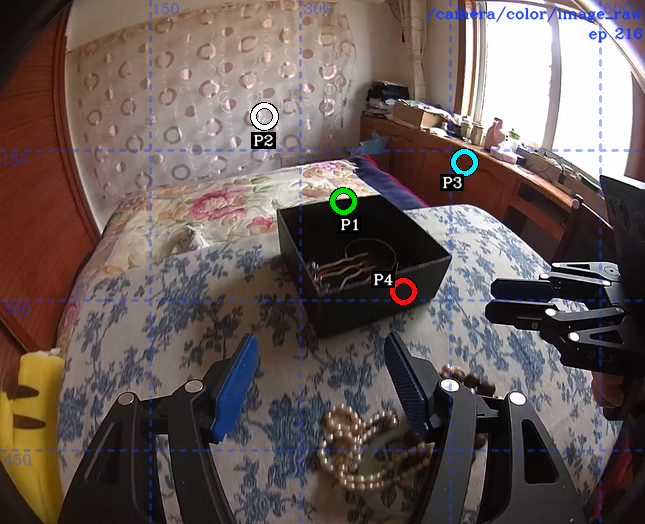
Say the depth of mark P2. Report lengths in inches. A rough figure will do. 64 inches
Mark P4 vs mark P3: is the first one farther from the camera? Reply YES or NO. NO
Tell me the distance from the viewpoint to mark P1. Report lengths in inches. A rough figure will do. 10 inches
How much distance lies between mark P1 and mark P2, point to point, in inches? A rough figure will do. 73 inches
